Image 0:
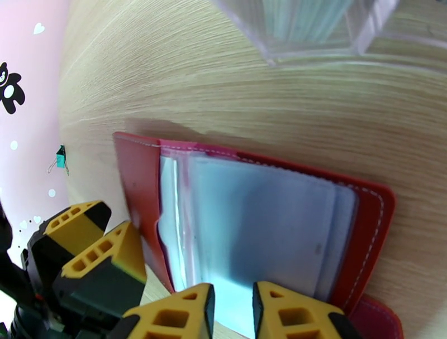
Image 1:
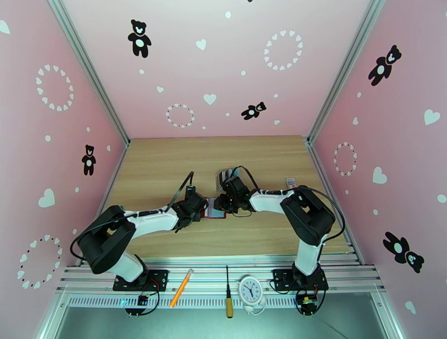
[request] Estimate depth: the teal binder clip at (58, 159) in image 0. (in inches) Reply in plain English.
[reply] The teal binder clip at (58, 159) in image 0 sits 14.8 inches from the camera.
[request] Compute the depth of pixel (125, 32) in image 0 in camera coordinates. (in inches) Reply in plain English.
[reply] Seen from the camera, pixel (125, 32) in image 0 lies at a depth of 5.3 inches.
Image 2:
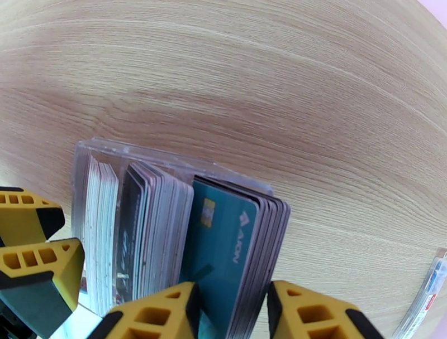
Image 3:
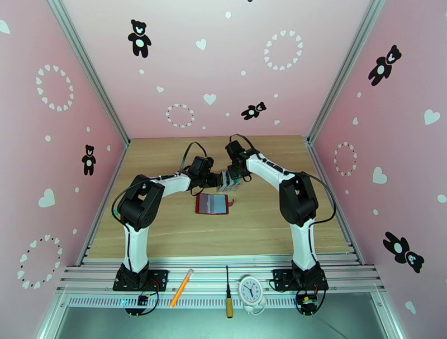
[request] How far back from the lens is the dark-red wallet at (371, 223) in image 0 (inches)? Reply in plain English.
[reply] The dark-red wallet at (371, 223) in image 0 sits 2.3 inches from the camera.
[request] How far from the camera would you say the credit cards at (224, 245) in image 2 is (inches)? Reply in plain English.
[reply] The distance from the camera to the credit cards at (224, 245) in image 2 is 3.3 inches.
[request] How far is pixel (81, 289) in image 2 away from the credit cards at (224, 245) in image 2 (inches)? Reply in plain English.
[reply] Measured in 3D, the distance from pixel (81, 289) in image 2 to the credit cards at (224, 245) in image 2 is 3.9 inches.
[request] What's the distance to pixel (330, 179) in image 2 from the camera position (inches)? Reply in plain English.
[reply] The distance between the lens and pixel (330, 179) in image 2 is 6.3 inches.
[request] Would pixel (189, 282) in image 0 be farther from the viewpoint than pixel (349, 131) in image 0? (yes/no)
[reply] yes
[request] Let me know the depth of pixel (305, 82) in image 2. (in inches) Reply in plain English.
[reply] Pixel (305, 82) in image 2 lies at roughly 6.0 inches from the camera.
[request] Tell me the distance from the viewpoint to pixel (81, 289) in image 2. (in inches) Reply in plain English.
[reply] The camera is separated from pixel (81, 289) in image 2 by 4.1 inches.
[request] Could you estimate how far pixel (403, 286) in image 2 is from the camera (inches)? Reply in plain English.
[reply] From where the picture was taken, pixel (403, 286) in image 2 is about 7.1 inches away.
